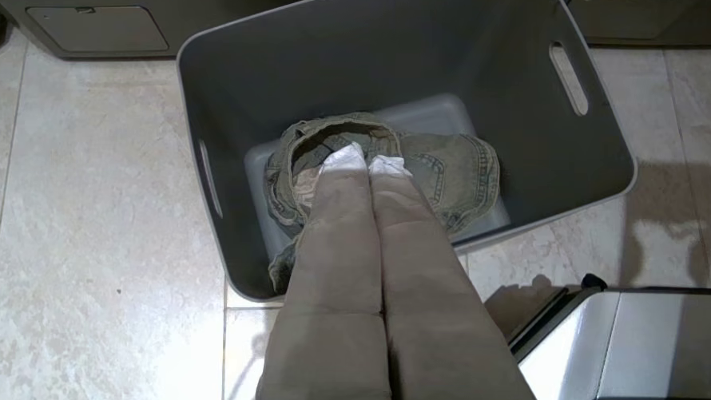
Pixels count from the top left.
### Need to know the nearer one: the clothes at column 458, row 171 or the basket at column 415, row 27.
the basket

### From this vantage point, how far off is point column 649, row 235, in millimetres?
761 millimetres

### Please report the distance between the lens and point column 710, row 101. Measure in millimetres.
813 millimetres

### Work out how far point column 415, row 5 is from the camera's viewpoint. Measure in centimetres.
55.5 centimetres

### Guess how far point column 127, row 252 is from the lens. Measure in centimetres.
70.3 centimetres

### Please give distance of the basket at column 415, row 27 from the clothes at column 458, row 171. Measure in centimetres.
21.1 centimetres

